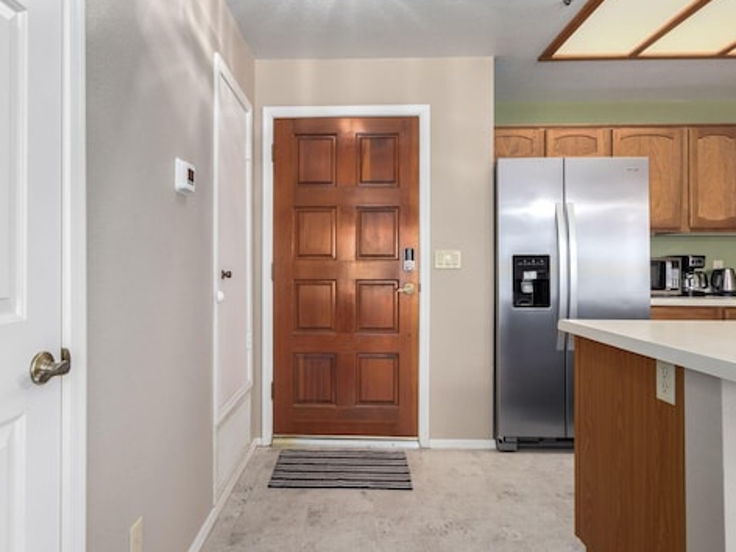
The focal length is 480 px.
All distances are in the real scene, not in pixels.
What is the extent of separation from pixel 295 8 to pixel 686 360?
232cm

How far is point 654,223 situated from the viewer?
3670 mm

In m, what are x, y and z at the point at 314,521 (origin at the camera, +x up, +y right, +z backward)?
(-1.10, -0.25, -2.18)

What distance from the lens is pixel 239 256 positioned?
267 centimetres

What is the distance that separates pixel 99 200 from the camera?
1.18m

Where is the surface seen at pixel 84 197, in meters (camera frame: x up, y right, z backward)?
(0.19, -0.67, -1.09)

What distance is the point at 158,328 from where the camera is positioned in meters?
1.55

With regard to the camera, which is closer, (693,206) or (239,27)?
(239,27)

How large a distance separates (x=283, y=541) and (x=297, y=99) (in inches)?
98.4

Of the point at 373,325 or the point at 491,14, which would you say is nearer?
the point at 491,14

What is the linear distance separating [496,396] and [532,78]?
223cm

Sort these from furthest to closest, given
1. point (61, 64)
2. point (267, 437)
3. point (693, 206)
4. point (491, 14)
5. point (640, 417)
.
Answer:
point (693, 206) → point (267, 437) → point (491, 14) → point (640, 417) → point (61, 64)

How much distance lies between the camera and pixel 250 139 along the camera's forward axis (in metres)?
2.88

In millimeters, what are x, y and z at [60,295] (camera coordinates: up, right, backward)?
(-43, -686, -1033)

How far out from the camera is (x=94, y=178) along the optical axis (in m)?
1.16

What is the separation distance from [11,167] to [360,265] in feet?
7.57

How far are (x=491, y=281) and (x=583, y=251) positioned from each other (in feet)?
1.87

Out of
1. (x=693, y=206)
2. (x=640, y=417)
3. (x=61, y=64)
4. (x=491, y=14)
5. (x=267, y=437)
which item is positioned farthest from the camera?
(x=693, y=206)

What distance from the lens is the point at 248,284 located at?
289cm

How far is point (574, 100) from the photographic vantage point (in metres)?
3.88

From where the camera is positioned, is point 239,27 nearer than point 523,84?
Yes

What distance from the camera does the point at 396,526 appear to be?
216cm

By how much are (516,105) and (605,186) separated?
50.6 inches
